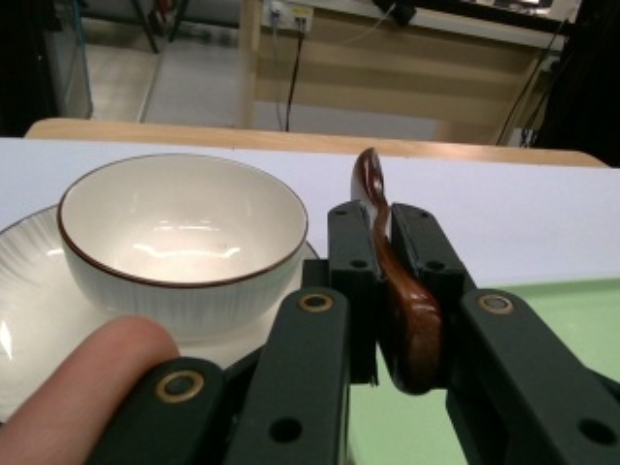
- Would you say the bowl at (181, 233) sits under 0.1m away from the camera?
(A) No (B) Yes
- A
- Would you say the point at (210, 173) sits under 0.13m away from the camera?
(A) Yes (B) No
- B
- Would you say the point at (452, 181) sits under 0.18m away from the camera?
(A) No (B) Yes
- A
